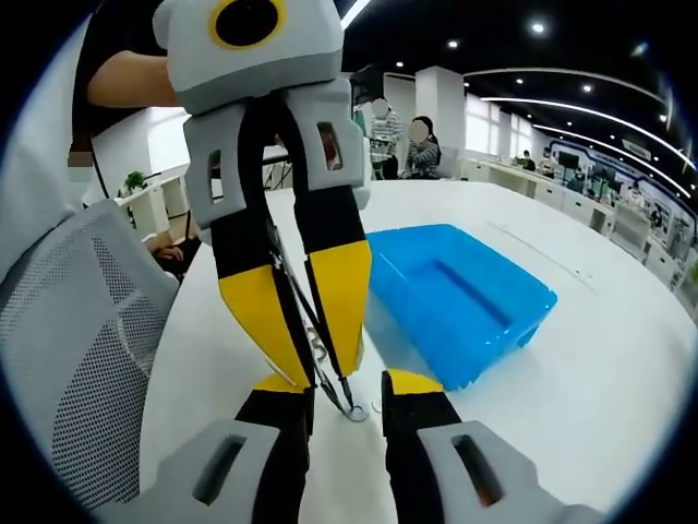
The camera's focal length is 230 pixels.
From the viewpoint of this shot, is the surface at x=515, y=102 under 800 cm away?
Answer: Yes.
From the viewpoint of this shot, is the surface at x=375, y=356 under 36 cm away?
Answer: Yes.
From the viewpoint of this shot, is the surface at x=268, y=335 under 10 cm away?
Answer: Yes.
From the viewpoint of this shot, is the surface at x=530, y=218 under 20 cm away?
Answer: No.
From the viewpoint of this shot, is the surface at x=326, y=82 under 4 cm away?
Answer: No.
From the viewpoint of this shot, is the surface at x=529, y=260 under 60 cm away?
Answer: Yes.
